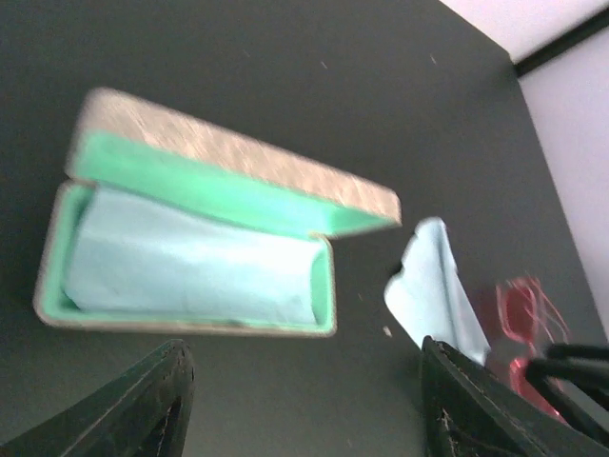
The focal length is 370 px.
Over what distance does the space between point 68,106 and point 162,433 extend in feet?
0.624

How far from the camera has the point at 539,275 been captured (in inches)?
19.40

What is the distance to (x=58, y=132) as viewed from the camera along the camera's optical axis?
193 millimetres

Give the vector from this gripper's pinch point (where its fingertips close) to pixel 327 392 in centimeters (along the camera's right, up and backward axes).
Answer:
(1.4, -7.2, -14.8)

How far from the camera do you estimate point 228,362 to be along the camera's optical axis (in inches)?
8.30

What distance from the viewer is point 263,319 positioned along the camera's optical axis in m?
0.224

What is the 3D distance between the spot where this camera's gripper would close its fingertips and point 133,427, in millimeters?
44

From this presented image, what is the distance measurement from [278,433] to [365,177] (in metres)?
0.215

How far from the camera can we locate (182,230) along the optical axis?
0.682 feet

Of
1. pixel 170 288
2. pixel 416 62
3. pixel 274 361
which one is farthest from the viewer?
pixel 416 62

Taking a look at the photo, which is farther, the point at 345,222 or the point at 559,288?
the point at 559,288

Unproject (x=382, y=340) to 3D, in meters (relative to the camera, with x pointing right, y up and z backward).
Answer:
(0.059, -0.084, -0.287)

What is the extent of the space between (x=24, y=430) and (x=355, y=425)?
184 mm

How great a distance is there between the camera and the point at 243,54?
289 millimetres

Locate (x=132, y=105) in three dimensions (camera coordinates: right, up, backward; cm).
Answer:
(-6.1, 4.4, -13.1)

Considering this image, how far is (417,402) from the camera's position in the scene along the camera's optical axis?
290 mm

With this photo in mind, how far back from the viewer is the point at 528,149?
0.617 meters

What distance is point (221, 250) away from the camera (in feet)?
0.741

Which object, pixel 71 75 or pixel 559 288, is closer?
pixel 71 75

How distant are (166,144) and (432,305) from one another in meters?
0.277

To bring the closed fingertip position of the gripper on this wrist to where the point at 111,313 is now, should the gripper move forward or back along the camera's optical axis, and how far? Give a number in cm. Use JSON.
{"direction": "forward", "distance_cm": 8.2}

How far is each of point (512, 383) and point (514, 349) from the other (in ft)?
0.123

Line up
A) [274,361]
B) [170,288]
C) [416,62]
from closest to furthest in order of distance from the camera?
[170,288], [274,361], [416,62]

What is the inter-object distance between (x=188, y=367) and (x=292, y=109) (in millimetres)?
251

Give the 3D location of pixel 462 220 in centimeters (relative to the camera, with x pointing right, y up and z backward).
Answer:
(17.5, 1.2, -41.5)

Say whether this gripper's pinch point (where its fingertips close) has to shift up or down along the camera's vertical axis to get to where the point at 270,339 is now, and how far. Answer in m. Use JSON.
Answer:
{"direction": "down", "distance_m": 0.034}
